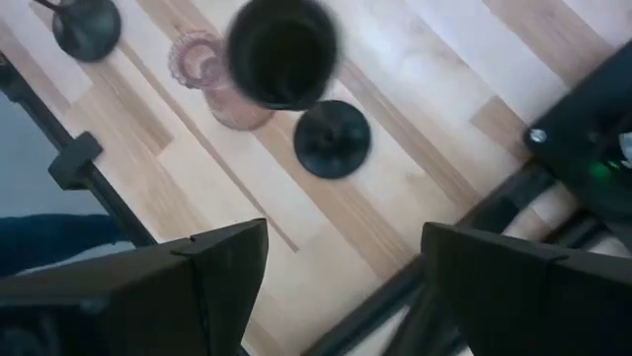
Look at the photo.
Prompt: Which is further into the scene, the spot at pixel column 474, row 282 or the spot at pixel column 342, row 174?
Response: spot at pixel column 342, row 174

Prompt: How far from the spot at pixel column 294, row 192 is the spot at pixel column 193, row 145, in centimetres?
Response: 10.9

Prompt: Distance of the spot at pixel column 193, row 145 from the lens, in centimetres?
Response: 30.6

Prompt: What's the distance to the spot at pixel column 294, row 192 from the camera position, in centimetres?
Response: 29.1

